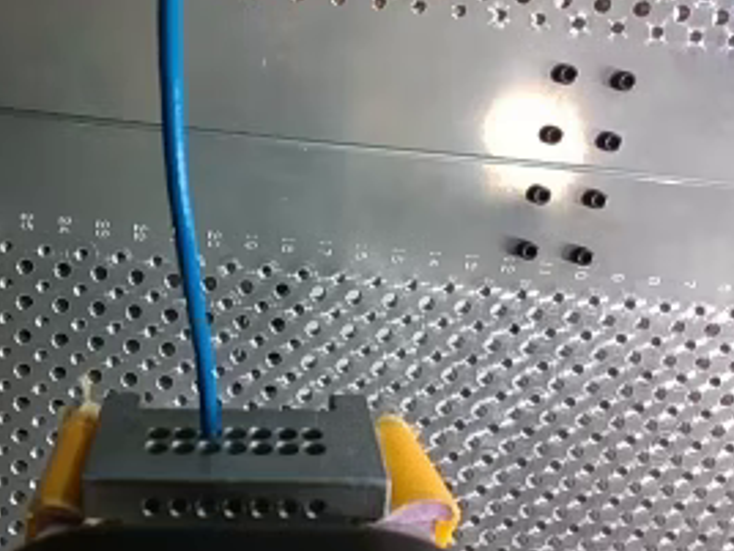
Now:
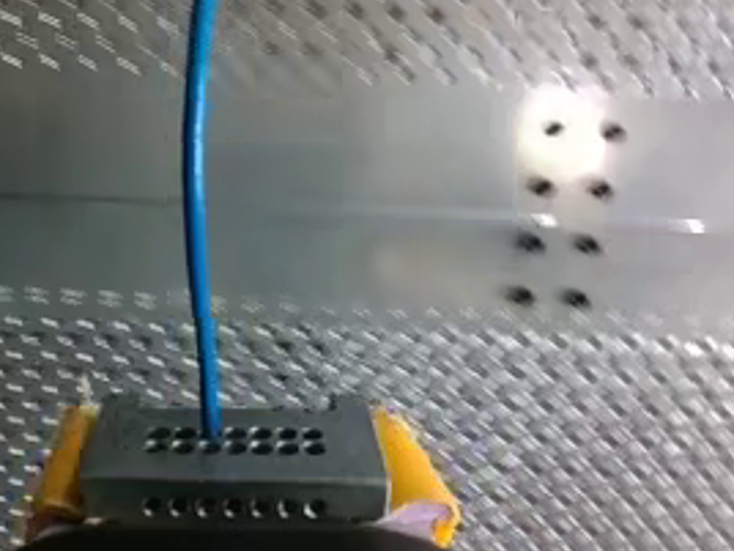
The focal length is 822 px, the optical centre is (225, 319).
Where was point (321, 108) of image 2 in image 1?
[330, 40]
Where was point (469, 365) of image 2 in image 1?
[466, 318]
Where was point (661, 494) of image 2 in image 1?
[651, 463]
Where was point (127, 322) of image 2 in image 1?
[119, 254]
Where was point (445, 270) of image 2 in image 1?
[446, 216]
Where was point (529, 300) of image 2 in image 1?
[530, 253]
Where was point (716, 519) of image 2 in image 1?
[703, 491]
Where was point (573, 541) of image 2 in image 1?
[562, 507]
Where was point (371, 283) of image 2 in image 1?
[370, 227]
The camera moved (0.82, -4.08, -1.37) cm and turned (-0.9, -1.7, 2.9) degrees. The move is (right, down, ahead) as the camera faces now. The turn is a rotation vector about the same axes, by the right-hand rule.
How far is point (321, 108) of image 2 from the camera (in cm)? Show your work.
Same point in image 1: (330, 40)
Lens distortion: small
With the camera's turn undone = (330, 40) rotated by (0.9, 1.7, -2.9) degrees = (341, 19)
Disparity in y = 19 − 108 = -89 px
Pixels from centre = 19 − 319 = -300 px
Depth = (focal length × move down − pixels from centre × move ahead) ÷ disparity = (822 × (-4.08) − (-300) × (-1.37)) ÷ (-89) = (-3353.76 − 411) ÷ (-89) = -3764.76 ÷ (-89) = 42.3 cm
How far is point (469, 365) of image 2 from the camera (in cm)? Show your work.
Same point in image 1: (466, 318)
Lens distortion: small
With the camera's turn undone = (466, 318) rotated by (0.9, 1.7, -2.9) degrees = (492, 292)
Disparity in y = 292 − 365 = -73 px
Pixels from centre = 292 − 319 = -27 px
Depth = (focal length × move down − pixels from centre × move ahead) ÷ disparity = (822 × (-4.08) − (-27) × (-1.37)) ÷ (-73) = (-3353.76 − 36.99) ÷ (-73) = -3390.75 ÷ (-73) = 46.4 cm
